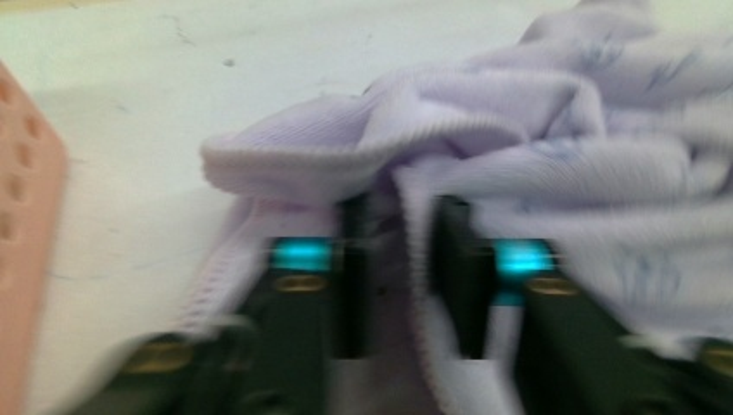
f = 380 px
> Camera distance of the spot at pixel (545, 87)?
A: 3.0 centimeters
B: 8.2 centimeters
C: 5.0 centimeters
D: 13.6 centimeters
D
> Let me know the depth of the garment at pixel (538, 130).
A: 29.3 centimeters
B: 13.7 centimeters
B
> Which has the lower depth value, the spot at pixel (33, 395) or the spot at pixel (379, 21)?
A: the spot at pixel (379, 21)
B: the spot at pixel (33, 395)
B
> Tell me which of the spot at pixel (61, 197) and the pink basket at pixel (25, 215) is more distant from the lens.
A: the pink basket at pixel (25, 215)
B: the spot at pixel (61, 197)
B
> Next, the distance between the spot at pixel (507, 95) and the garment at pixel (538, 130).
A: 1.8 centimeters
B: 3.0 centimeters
A
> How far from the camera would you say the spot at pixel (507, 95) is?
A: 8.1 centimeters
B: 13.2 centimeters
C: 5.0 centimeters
B
